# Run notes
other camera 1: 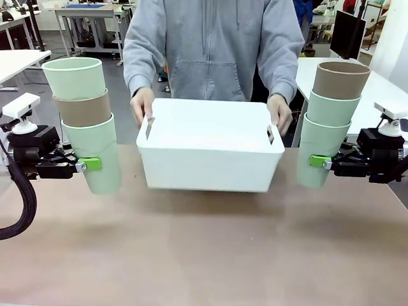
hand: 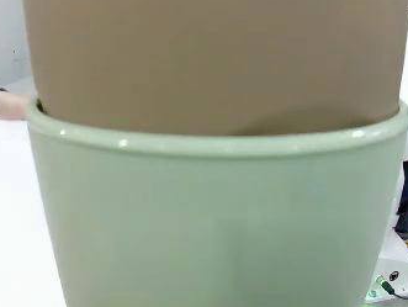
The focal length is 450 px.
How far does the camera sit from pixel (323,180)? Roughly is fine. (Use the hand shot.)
7 centimetres

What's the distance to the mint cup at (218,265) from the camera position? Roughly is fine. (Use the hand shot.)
7 centimetres

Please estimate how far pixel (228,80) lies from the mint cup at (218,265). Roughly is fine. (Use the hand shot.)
3 centimetres

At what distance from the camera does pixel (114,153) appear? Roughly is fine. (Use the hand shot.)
7 centimetres

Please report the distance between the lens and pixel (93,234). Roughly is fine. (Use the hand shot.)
8 centimetres

